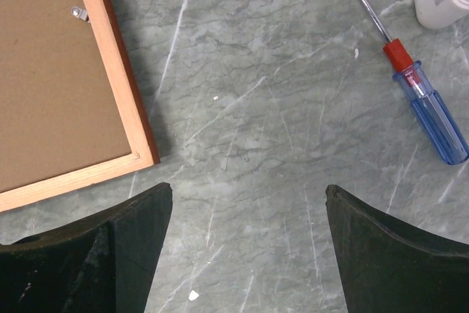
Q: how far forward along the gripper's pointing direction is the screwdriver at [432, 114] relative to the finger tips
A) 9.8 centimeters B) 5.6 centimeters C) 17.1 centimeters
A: A)
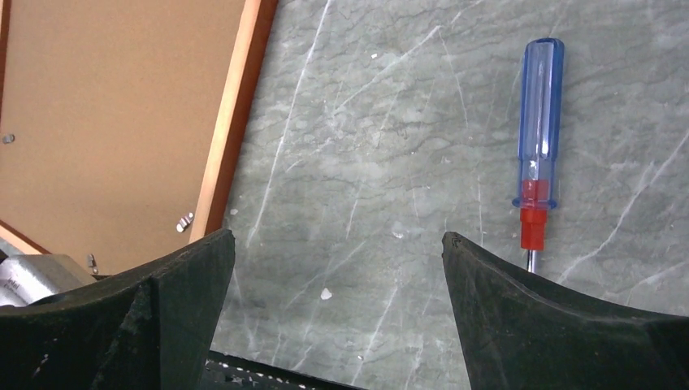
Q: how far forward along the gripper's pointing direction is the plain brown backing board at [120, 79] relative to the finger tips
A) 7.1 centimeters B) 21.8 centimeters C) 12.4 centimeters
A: B)
